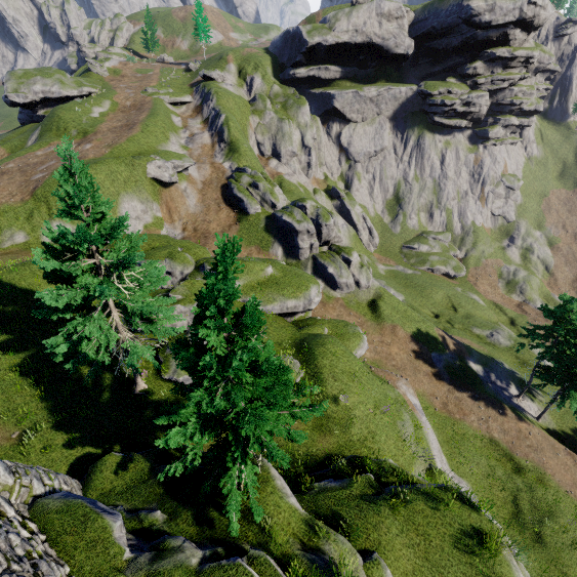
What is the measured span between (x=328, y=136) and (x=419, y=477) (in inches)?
2429

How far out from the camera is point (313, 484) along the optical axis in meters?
13.3

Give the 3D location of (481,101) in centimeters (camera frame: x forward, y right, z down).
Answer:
(5938, 3557, -3457)

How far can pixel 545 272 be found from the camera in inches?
2506

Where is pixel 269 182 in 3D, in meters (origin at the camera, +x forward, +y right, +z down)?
(41.86, -2.53, -13.77)

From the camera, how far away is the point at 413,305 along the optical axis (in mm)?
45512

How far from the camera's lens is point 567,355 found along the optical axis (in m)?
27.5

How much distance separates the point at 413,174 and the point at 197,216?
45951 mm

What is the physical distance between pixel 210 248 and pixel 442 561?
31952 mm

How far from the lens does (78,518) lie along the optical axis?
8.69 meters

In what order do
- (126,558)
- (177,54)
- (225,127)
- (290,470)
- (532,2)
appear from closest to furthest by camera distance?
(126,558), (290,470), (225,127), (532,2), (177,54)

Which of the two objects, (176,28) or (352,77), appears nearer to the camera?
(352,77)

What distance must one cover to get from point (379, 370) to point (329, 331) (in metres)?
5.06

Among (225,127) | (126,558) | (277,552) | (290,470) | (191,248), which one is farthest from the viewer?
(225,127)

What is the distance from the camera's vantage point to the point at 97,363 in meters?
15.3

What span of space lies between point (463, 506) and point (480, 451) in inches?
705

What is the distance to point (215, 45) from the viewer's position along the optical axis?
75.7m

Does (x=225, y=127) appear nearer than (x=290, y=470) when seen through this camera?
No

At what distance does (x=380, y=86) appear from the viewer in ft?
196

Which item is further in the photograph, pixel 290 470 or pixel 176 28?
pixel 176 28

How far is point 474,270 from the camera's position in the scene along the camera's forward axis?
6123cm

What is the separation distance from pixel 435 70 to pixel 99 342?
74949 mm

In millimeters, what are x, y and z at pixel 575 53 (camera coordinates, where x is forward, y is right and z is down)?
(68247, 61132, -50138)
